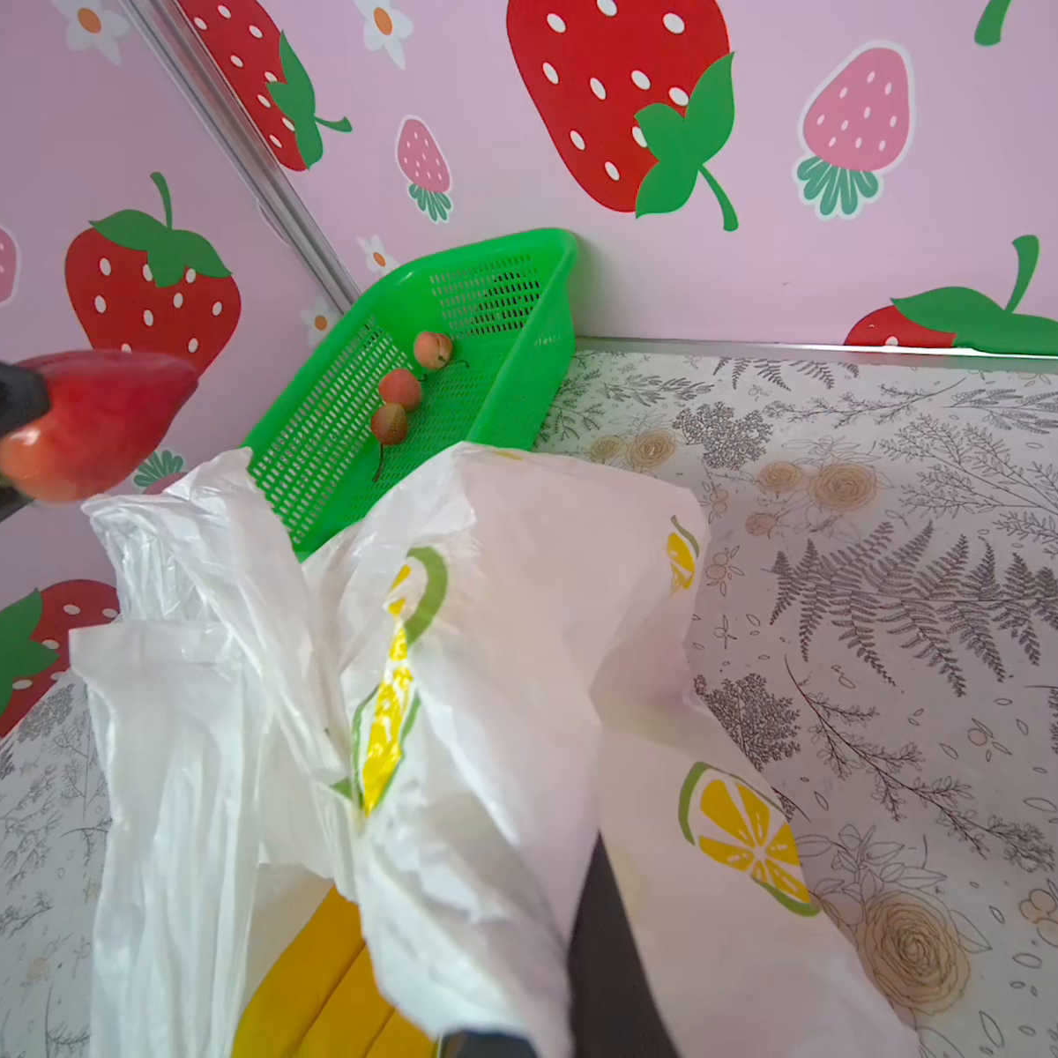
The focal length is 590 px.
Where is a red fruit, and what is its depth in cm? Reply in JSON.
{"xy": [150, 284], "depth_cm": 65.4}
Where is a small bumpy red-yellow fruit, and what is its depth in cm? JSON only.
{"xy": [397, 387], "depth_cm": 61.9}
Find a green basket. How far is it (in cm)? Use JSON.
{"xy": [485, 292], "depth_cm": 63.4}
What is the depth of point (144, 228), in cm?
64.2
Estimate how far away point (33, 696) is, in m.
0.633
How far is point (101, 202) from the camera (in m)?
0.611
